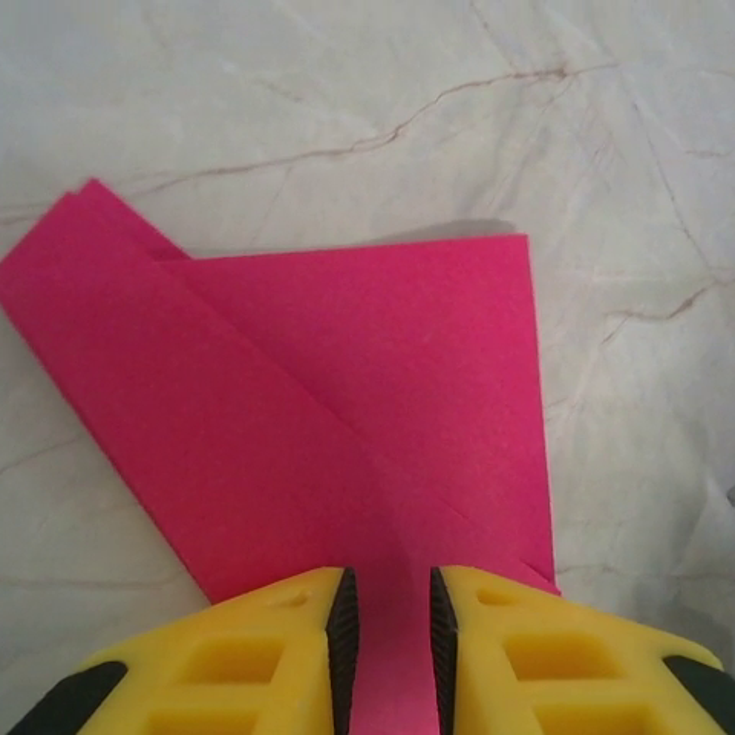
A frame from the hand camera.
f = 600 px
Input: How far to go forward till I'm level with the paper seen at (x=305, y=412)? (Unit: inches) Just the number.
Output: 0.3
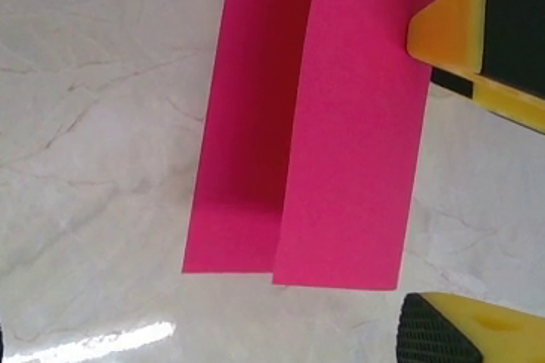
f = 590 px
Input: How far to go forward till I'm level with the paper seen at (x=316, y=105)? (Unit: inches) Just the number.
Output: 4.4
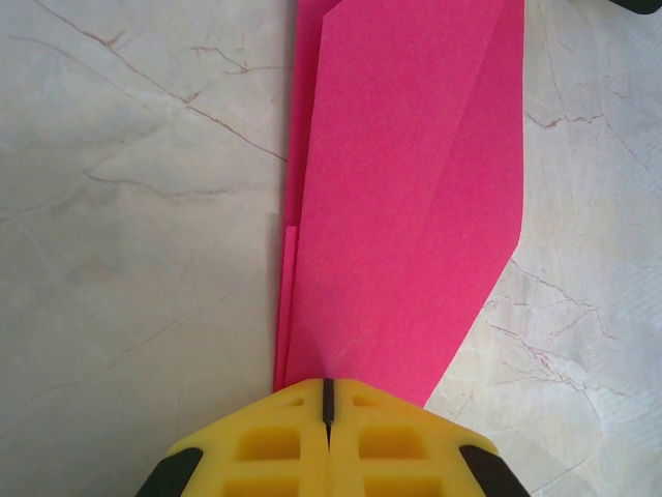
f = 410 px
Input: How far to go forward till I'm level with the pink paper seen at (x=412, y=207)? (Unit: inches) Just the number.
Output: 1.3
